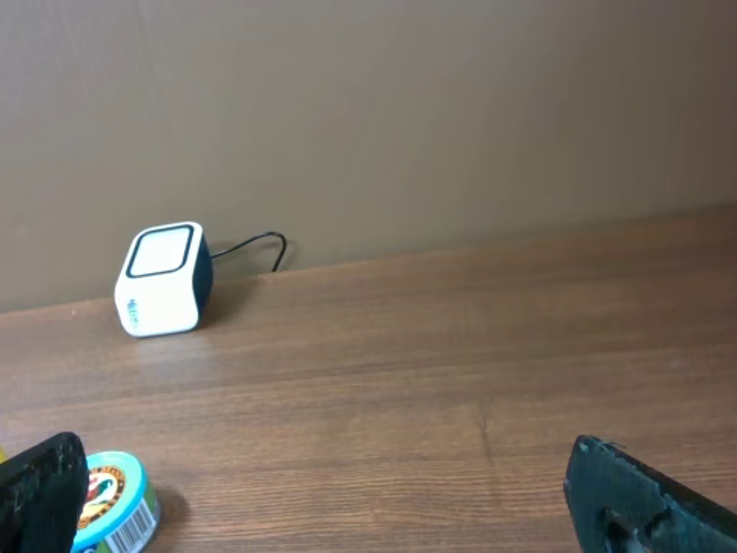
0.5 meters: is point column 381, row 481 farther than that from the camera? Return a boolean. false
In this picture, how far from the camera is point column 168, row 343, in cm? 51.4 centimeters
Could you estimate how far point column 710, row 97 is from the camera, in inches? 22.4 inches
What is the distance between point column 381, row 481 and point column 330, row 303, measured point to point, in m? 0.248 meters
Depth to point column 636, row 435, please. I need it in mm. 328 millimeters
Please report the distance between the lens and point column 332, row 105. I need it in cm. 56.5 centimeters
